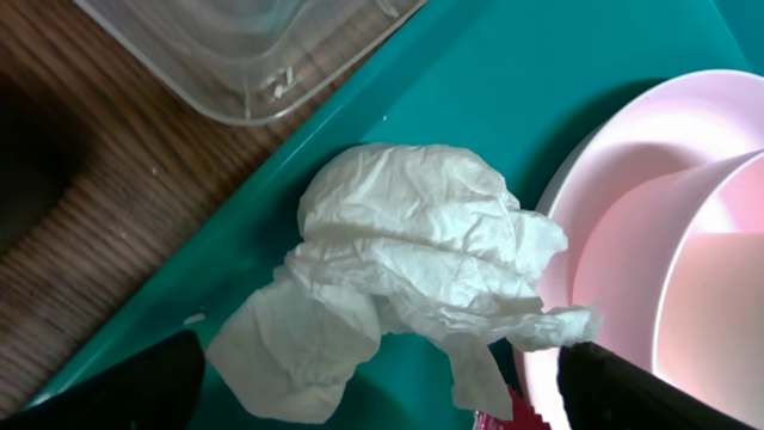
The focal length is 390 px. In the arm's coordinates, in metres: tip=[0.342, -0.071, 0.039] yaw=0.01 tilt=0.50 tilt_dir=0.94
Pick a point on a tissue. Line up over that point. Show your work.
Tissue: pixel (420, 258)
Where the gripper would land: (374, 347)
Gap right in the image ≈ 0.008 m
Gap up in the image ≈ 0.024 m
Image right, in the arm's axes = (cos(yaw), sin(yaw)) = (cos(0.01), sin(0.01)) = (1.000, 0.010)
Image up, in the arm's axes = (-sin(yaw), cos(yaw)) = (-0.010, 1.000)
Move = gap right × image right + gap up × image up = 0.008 × (1.000, 0.010) + 0.024 × (-0.010, 1.000) = (0.008, 0.024) m
Target = tip + move = (0.342, -0.071) + (0.008, 0.024) = (0.350, -0.047) m
Length of the move = √(0.008² + 0.024²) = 0.025 m
Lined up to begin with (within 0.02 m)? 0.025 ≥ 0.02, so no
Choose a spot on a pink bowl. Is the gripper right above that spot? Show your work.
Pink bowl: pixel (633, 249)
Where the gripper would land: (374, 347)
Gap right in the image ≈ 0.086 m
Gap up in the image ≈ 0.022 m
Image right, in the arm's axes = (cos(yaw), sin(yaw)) = (cos(0.01), sin(0.01)) = (1.000, 0.010)
Image up, in the arm's axes = (-sin(yaw), cos(yaw)) = (-0.010, 1.000)
Move = gap right × image right + gap up × image up = 0.086 × (1.000, 0.010) + 0.022 × (-0.010, 1.000) = (0.086, 0.023) m
Target = tip + move = (0.342, -0.071) + (0.086, 0.023) = (0.428, -0.048) m
Length of the move = √(0.086² + 0.023²) = 0.089 m
Lined up (within 0.02 m)? 0.089 ≥ 0.02, so no
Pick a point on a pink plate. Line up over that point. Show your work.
Pink plate: pixel (690, 124)
Where the gripper would land: (374, 347)
Gap right in the image ≈ 0.147 m
Gap up in the image ≈ 0.070 m
Image right, in the arm's axes = (cos(yaw), sin(yaw)) = (cos(0.01), sin(0.01)) = (1.000, 0.010)
Image up, in the arm's axes = (-sin(yaw), cos(yaw)) = (-0.010, 1.000)
Move = gap right × image right + gap up × image up = 0.147 × (1.000, 0.010) + 0.070 × (-0.010, 1.000) = (0.146, 0.071) m
Target = tip + move = (0.342, -0.071) + (0.146, 0.071) = (0.488, 0.000) m
Length of the move = √(0.146² + 0.071²) = 0.162 m
Lined up to begin with (within 0.02 m)? 0.162 ≥ 0.02, so no
